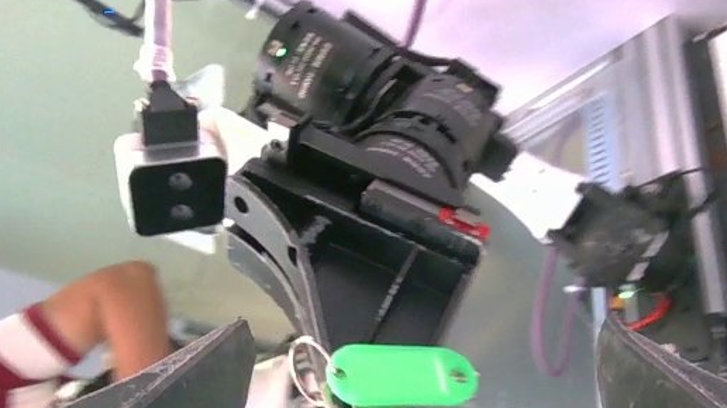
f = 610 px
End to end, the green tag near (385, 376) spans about 49 mm.
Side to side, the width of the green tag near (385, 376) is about 21 mm.
